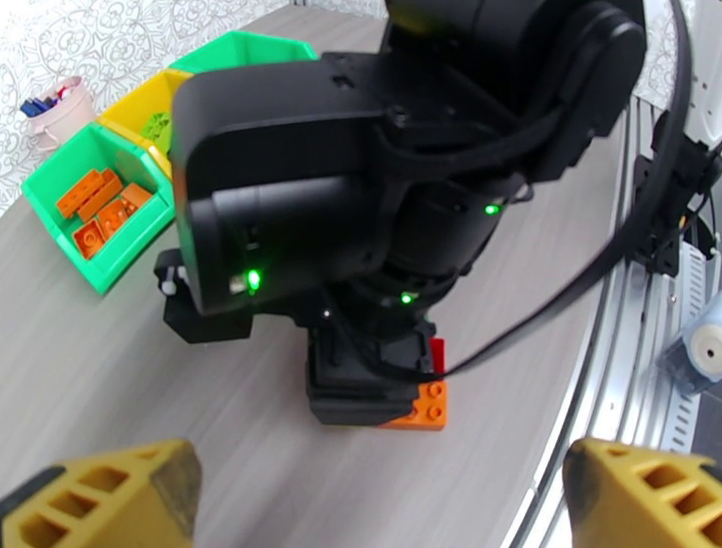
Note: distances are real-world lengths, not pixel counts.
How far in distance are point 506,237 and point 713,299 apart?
0.211 meters

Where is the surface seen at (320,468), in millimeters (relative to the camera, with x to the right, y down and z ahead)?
(-29, 135, 265)

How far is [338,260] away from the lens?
0.123m

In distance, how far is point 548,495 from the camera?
0.807 ft

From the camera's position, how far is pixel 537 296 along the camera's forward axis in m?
0.340

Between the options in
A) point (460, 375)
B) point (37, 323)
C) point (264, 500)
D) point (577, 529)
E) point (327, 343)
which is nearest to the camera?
point (577, 529)

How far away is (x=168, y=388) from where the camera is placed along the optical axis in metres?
0.296

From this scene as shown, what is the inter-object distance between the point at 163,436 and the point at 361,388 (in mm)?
177

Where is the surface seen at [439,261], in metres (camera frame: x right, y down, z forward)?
(0.030, -0.005, 0.158)

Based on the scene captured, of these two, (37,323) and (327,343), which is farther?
(37,323)

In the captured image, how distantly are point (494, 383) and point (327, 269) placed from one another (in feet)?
0.733

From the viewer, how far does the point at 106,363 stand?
0.304m

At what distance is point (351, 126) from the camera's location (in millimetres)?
102

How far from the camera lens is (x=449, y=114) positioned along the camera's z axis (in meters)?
0.110

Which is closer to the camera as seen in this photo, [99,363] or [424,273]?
[424,273]

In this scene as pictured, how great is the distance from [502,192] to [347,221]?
0.178 ft

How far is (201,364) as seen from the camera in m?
0.309

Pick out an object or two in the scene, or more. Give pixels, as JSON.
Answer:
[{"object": "orange brick", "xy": [422, 406]}]
